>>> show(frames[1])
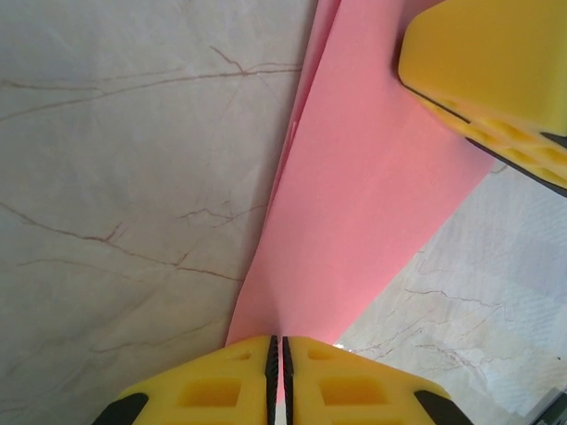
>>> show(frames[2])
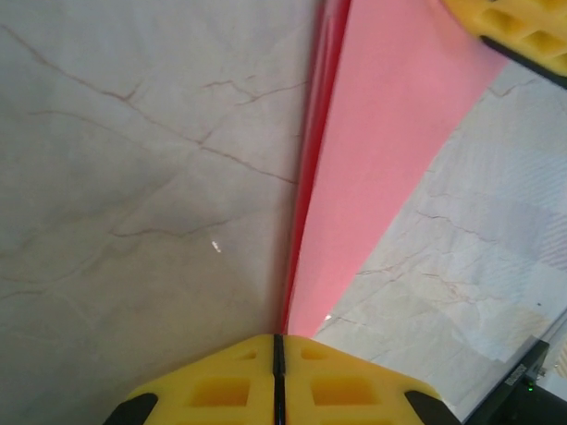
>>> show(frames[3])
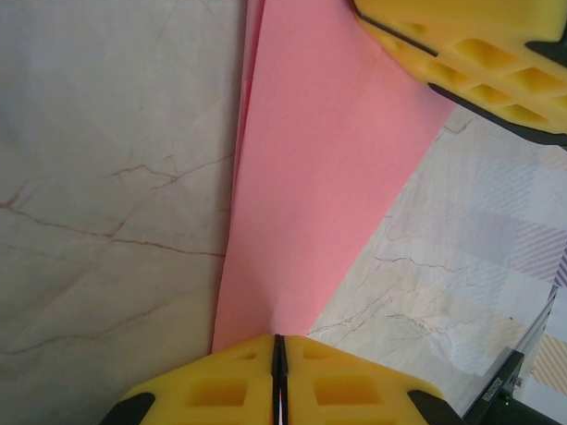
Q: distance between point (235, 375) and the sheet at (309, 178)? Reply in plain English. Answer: About 46 mm, straight-line.
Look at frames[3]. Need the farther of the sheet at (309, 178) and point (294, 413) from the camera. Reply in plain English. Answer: That's the sheet at (309, 178).
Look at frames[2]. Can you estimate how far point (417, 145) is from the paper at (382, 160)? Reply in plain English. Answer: The distance is about 18 mm.
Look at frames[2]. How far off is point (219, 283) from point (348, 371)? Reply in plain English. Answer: My estimate is 32 mm.
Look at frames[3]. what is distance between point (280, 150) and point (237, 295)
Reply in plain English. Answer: Close to 33 mm.
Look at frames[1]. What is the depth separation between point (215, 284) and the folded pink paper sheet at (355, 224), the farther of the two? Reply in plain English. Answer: It's 22 mm farther away.
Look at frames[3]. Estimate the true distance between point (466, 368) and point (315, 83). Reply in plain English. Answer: I'd say 271 mm.
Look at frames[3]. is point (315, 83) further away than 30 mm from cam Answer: yes
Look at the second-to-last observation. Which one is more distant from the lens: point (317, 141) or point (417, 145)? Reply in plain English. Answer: That would be point (417, 145).
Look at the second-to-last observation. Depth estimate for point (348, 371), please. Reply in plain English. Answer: Close to 70 mm.
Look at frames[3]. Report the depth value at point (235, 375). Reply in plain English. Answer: The camera is 69 mm from point (235, 375).
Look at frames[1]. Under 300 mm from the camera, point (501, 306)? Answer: yes
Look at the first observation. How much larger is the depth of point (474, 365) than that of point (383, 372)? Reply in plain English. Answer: Close to 128 mm.
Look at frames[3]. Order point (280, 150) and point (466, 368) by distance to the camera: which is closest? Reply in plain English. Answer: Looks like point (280, 150).
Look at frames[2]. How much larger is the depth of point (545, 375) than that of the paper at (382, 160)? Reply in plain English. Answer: That's about 390 mm.
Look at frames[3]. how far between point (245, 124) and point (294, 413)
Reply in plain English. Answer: Best guess: 52 mm.
